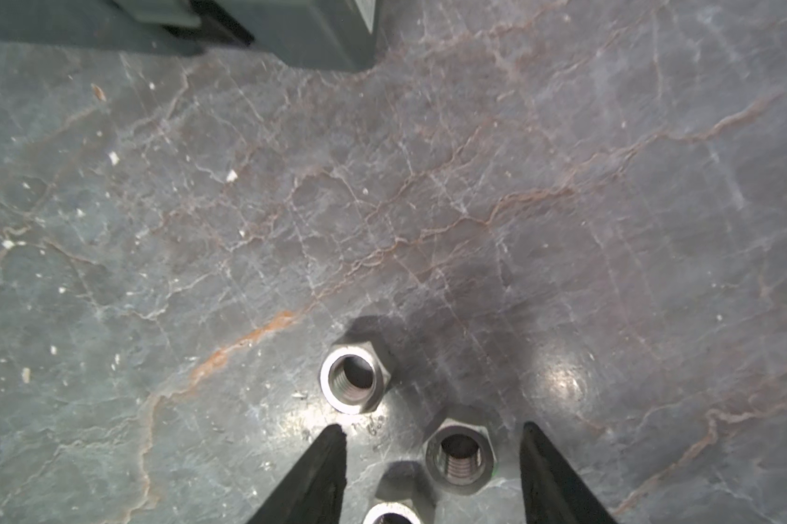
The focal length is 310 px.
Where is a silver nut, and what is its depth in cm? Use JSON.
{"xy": [345, 377], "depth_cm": 11.9}
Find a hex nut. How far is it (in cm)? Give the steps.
Pixel: (398, 522)
Opposite edges: (364, 517), (433, 517)
Size in the image = 433 − 364 = 69 px
Real size ≈ 2.5 cm
Depth = focal length × real size ÷ size in the image = 310 × 2.5 ÷ 69 = 11.2 cm
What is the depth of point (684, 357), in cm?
10.7
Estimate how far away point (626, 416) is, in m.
0.110
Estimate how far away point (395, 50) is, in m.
0.112
